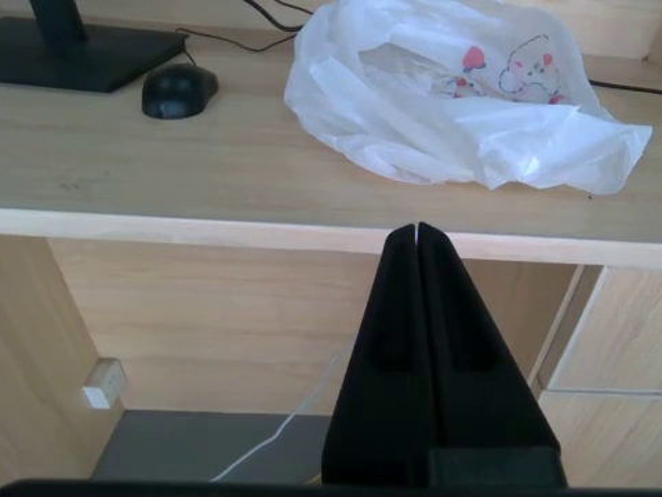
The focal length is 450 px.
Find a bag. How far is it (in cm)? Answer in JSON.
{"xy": [417, 118], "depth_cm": 27.4}
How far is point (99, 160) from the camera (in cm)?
30.9
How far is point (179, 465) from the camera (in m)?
1.053
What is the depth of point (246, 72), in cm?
47.2
